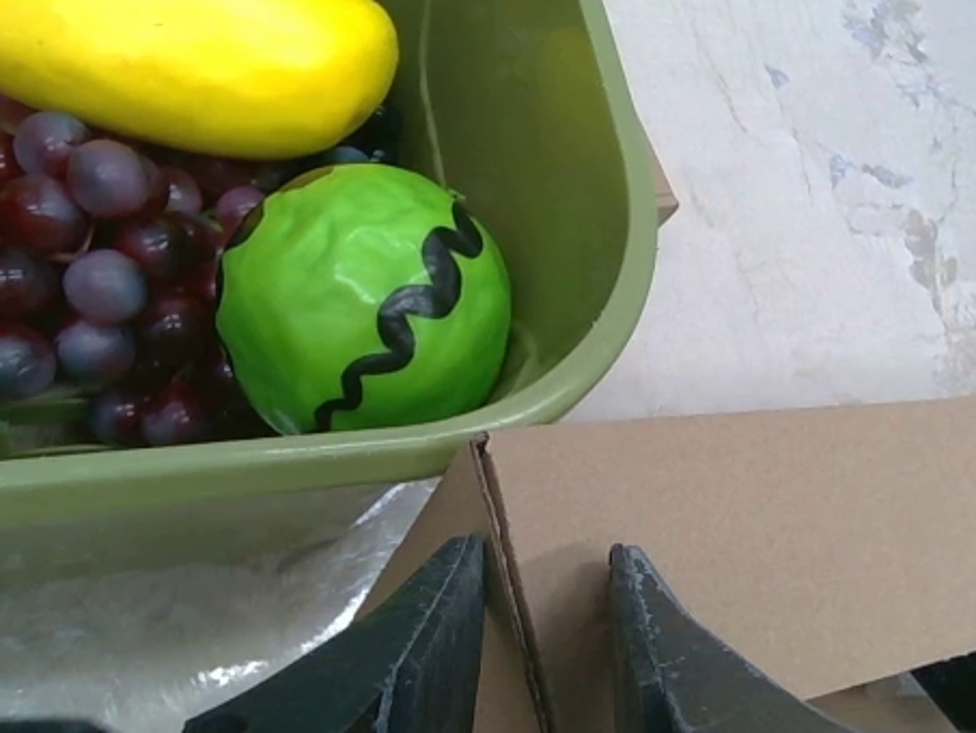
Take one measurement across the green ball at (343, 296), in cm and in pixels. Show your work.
Physical size ≈ 7.5 cm
Opposite edges: (217, 305), (510, 286)
Apparent size = sqrt((510 - 217)^2 + (305 - 286)^2) = 294 px
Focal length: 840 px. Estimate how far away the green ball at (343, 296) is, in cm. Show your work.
Distance from the camera = focal length * physical size / apparent size = 840 * 7.5 / 294 = 21.4 cm
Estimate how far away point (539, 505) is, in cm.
14.8
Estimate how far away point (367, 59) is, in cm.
25.4
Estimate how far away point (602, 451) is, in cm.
15.7
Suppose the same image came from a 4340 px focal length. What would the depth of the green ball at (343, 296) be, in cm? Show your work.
Distance from the camera = focal length * physical size / apparent size = 4340 * 7.5 / 294 = 110.7 cm
